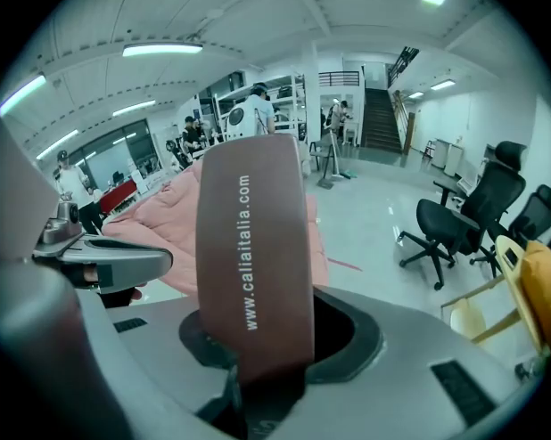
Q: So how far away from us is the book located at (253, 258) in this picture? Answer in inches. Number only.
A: 2.7
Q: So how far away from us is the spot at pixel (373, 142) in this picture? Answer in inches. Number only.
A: 123.1
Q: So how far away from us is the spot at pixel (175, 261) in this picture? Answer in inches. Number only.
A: 12.4
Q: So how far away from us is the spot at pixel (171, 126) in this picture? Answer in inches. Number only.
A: 137.7
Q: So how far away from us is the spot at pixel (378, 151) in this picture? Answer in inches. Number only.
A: 119.6
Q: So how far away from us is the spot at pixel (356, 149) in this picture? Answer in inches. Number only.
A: 128.9
